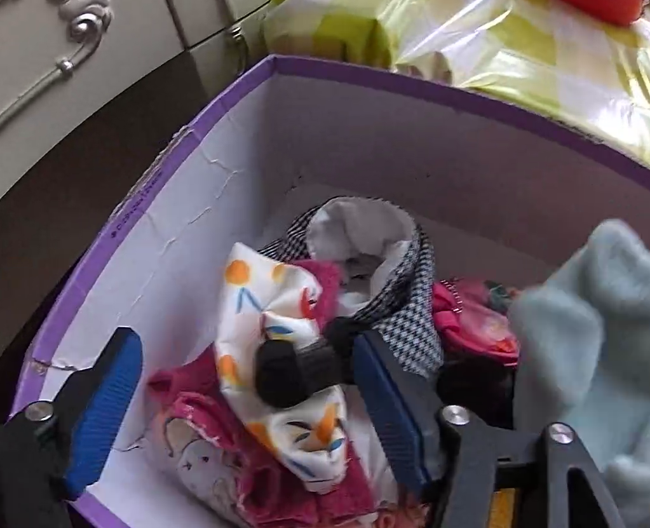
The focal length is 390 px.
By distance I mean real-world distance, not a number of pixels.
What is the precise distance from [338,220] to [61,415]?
170 mm

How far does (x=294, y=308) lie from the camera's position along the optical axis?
0.541 feet

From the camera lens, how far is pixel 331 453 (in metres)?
0.133

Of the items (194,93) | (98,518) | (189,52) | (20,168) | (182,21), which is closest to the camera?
(98,518)

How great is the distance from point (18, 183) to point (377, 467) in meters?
0.280

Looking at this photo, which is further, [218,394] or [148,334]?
[148,334]

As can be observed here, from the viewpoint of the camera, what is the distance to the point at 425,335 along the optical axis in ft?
0.587

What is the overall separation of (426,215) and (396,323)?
0.128 m

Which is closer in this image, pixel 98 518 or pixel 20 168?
pixel 98 518

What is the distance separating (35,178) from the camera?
213mm

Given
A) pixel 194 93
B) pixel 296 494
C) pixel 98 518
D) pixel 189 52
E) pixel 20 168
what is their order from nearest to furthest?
pixel 98 518 < pixel 296 494 < pixel 20 168 < pixel 189 52 < pixel 194 93

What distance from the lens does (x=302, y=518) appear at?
14.9 cm

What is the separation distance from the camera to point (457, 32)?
0.698ft

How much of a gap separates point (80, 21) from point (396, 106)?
0.193m

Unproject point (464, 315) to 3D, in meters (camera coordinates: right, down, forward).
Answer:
(0.073, 0.027, 0.194)

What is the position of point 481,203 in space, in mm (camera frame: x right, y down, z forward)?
(106, -38, 245)

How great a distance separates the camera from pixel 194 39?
23.5 centimetres

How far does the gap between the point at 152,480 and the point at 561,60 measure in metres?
0.367

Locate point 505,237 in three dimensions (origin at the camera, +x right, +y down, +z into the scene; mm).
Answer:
(132, -16, 262)

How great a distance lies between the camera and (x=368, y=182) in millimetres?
275

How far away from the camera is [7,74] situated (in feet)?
0.468

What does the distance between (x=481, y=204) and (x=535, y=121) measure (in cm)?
7.6

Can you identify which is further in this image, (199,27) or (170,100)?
(170,100)
